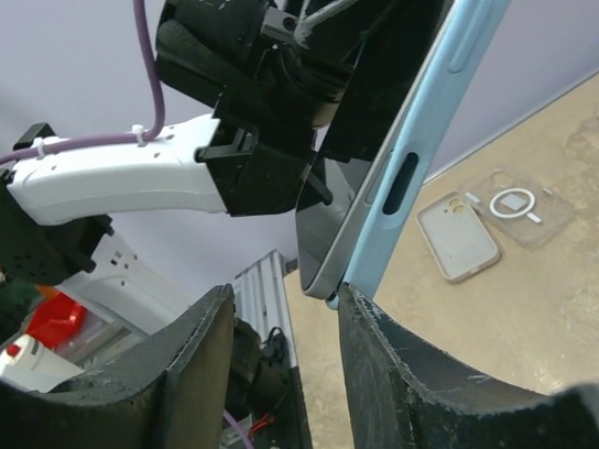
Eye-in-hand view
Is the distance from the camera to point (115, 1) greater than the distance to point (459, 146)?

no

Where along the depth axis is point (440, 303), counting from the camera?

607 mm

What's the 3D distance point (459, 146) to point (395, 315)?

339 mm

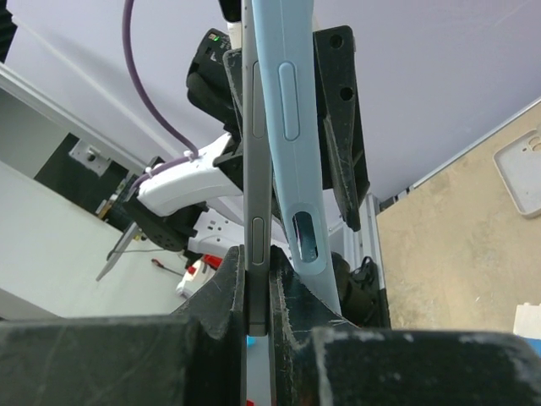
Is the distance from the camera to point (532, 144) greater than the distance to point (298, 31)?

yes

Where along the depth axis is point (307, 194), counting from the camera?

97 mm

What's the 3D distance point (262, 256) to point (84, 215)?

3191 mm

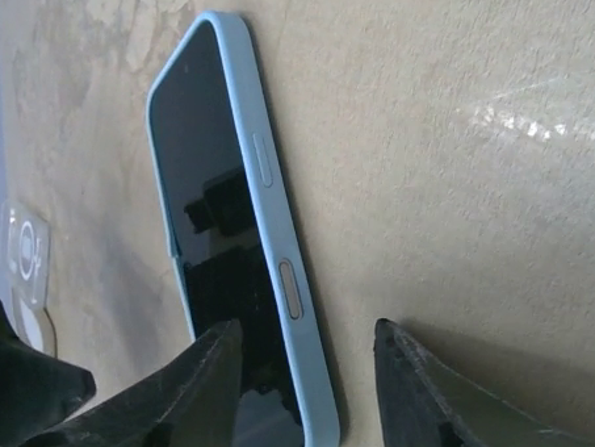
Is the distance from the camera to point (294, 189) greater than the distance to point (552, 235)?

yes

Where along the depth axis is point (409, 416), counting from the camera?

91 mm

What's the 3D distance point (250, 247) to point (110, 51)?

179 mm

